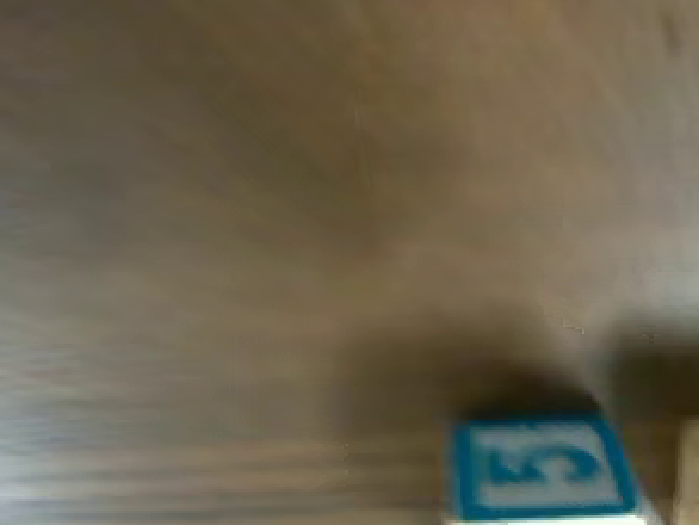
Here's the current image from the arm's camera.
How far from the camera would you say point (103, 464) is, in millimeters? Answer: Approximately 150 mm.
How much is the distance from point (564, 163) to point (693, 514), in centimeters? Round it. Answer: Straight line: 7 cm.
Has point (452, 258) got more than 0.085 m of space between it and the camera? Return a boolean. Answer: true
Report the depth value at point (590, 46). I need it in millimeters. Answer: That's 115 mm.
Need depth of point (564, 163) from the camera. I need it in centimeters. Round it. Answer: Its depth is about 12 cm.
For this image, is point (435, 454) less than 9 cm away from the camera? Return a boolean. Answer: false
